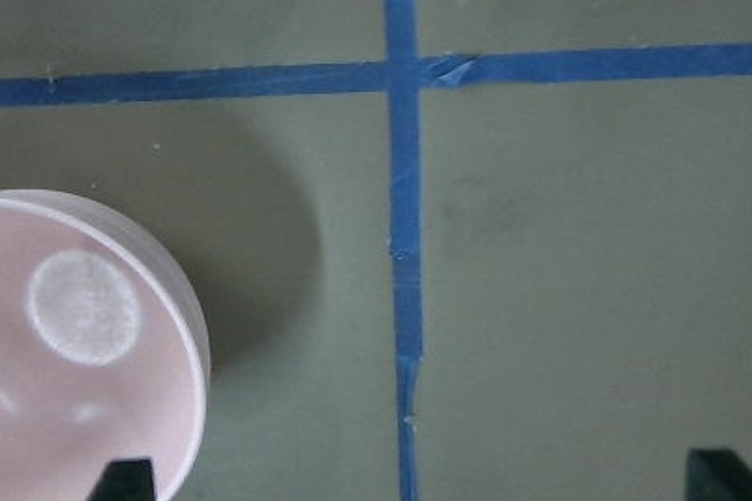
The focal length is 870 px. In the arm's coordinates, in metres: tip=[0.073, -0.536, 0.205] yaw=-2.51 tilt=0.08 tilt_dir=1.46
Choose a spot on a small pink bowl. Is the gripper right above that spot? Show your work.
Small pink bowl: pixel (19, 344)
Going straight down, the gripper lands at: (410, 221)
Error right in the picture ~ -0.173 m
Error up in the picture ~ -0.055 m
Picture right, in the arm's axes = (cos(yaw), sin(yaw)) = (cos(-2.51), sin(-2.51)) = (-0.807, -0.590)
Picture up, in the arm's axes = (-sin(yaw), cos(yaw)) = (0.590, -0.807)
Move = error right * picture right + error up * picture up = -0.173 * (-0.807, -0.590) + (-0.055) * (0.590, -0.807) = (0.107, 0.146) m
New position = tip + move = (0.073, -0.536) + (0.107, 0.146) = (0.180, -0.390) m
Length of the move = sqrt(0.107**2 + 0.146**2) = 0.181 m
Lined up (within 0.02 m)? 0.181 >= 0.02, so no
